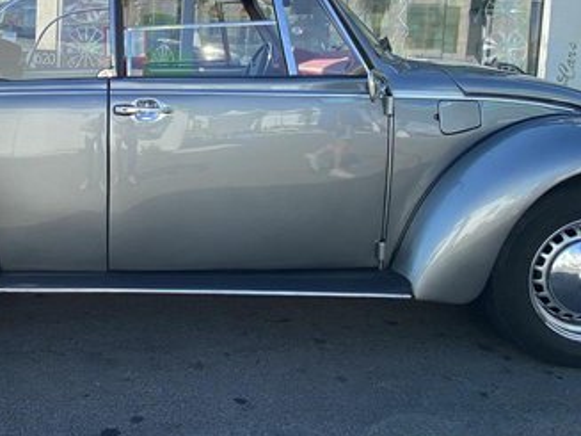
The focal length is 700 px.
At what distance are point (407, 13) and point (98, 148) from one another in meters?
7.24

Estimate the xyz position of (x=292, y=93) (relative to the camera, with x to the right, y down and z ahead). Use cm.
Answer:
(0, -55, 311)

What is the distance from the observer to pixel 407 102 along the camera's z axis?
3.24 m

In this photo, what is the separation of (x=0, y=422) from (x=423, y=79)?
2283mm

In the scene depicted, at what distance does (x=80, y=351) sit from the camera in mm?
3109

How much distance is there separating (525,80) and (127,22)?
192cm

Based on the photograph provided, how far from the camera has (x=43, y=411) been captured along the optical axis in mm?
2618

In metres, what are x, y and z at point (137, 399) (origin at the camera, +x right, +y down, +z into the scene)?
(-0.60, 0.69, 2.78)

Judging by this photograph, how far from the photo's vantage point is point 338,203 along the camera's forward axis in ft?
10.6

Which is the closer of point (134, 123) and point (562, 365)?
point (134, 123)

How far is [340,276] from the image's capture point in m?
3.28

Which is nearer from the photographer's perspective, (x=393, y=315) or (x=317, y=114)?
(x=317, y=114)

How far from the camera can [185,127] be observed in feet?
9.77

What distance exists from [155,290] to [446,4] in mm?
7610

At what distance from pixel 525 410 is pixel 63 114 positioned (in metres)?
2.13

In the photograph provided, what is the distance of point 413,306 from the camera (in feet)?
13.1

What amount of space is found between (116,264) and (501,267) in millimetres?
1646

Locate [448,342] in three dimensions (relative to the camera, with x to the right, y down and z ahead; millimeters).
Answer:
(676, 537, 3590)

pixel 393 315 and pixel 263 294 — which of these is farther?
pixel 393 315

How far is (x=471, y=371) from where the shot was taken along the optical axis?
10.9 feet

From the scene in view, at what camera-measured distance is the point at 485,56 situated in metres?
9.69
